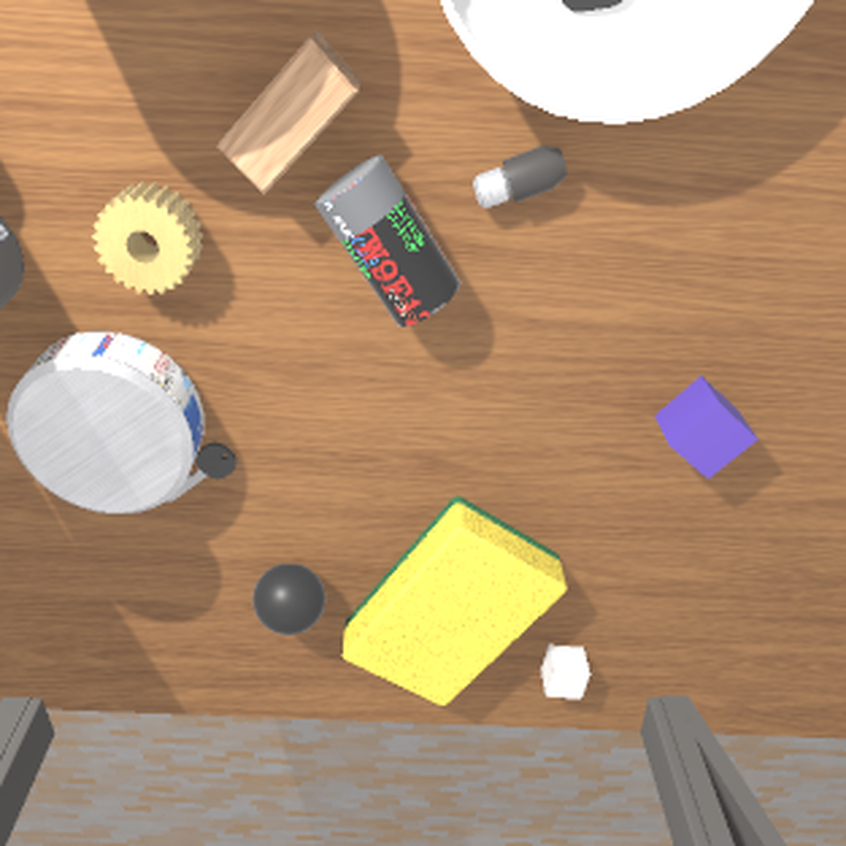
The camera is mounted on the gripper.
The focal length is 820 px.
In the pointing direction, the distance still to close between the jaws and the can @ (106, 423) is 241 millimetres.
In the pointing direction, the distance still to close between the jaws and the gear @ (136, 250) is 261 millimetres.
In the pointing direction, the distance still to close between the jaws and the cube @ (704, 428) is 246 millimetres.
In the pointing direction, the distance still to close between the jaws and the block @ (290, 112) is 245 millimetres.
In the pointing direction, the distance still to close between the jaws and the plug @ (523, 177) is 258 millimetres.
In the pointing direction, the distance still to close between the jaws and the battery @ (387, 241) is 242 millimetres.
